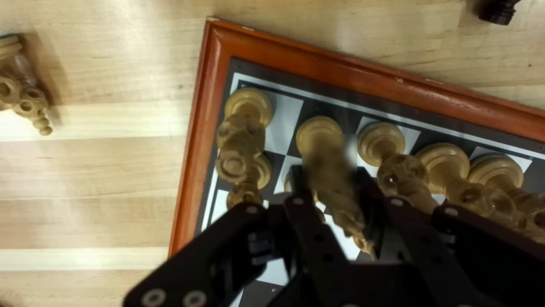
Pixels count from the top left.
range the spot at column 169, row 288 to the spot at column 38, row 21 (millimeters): 207
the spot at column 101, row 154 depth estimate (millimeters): 236
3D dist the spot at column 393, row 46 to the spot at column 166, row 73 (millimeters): 148
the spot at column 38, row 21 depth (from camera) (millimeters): 198
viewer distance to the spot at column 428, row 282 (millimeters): 77
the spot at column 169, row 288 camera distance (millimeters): 81
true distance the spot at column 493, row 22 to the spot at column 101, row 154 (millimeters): 273
